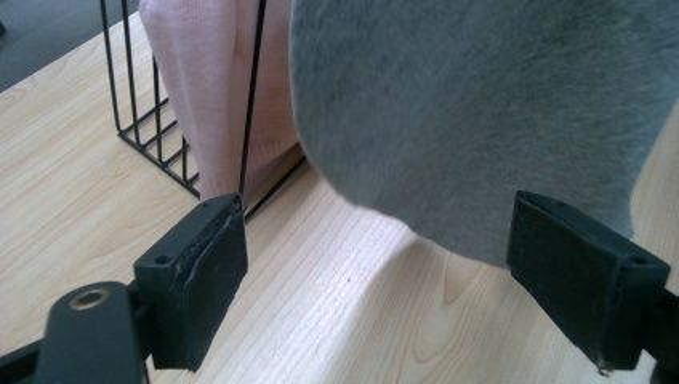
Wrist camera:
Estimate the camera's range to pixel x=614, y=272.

~6.2 cm.

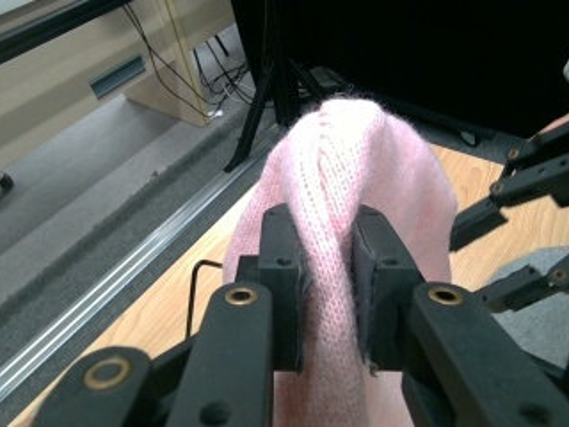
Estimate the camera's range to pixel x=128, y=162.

~157.2 cm.

